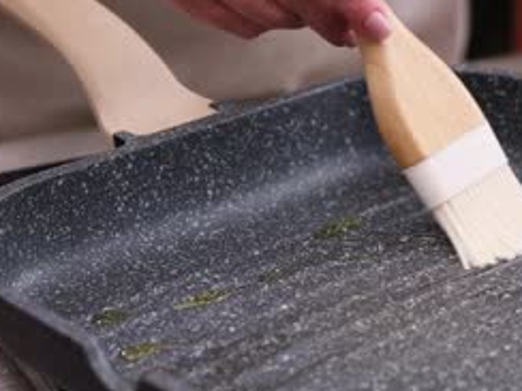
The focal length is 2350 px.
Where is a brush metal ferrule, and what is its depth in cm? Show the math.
Pixel: (456, 167)
Opposite edges: (416, 191), (499, 142)
Apparent span = sqrt((499 - 416)^2 + (191 - 142)^2) = 96 px
Real span: about 3.7 cm
Distance = focal length * real span / apparent span = 2350 * 3.7 / 96 = 90.6 cm
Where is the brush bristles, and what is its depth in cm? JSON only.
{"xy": [495, 221], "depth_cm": 90.1}
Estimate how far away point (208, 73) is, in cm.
118.0
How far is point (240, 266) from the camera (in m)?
0.898
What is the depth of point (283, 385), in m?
0.804
